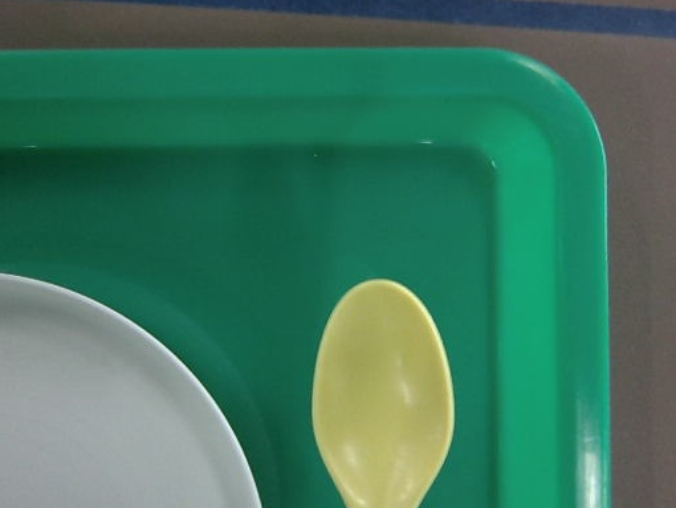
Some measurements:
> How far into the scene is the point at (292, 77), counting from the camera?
17.7 cm
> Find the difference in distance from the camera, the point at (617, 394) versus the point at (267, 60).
3.8 cm
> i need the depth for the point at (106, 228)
20.5 cm
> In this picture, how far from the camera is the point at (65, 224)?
20.5 cm
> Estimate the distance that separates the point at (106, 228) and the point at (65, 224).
1.4 cm
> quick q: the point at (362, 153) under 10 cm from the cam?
no
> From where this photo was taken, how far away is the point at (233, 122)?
19.3 cm
